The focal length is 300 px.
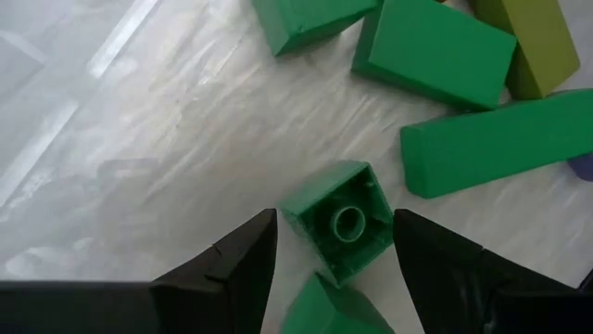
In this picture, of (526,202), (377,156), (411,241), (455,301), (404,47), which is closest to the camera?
(455,301)

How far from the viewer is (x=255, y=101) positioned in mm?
116

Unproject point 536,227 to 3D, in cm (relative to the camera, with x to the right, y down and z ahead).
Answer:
(13.4, 3.2, 16.7)

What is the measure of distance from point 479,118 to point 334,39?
69 millimetres

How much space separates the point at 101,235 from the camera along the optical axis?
11.0 centimetres

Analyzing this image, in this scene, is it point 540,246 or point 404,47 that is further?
point 540,246

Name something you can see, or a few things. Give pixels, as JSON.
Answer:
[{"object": "small green hollow cube", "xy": [338, 221]}]

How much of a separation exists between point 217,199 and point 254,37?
0.063 m

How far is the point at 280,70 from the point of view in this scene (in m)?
0.116

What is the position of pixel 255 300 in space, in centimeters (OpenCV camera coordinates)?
(-1.1, 3.4, 7.7)

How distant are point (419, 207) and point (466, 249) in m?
0.074

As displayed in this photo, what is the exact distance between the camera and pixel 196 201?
117 mm

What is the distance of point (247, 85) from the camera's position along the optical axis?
114mm

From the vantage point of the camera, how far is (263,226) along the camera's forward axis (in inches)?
3.41

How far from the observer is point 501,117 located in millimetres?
128

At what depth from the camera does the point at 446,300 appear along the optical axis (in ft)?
0.231

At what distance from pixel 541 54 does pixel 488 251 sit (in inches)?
4.19

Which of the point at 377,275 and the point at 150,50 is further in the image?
the point at 377,275
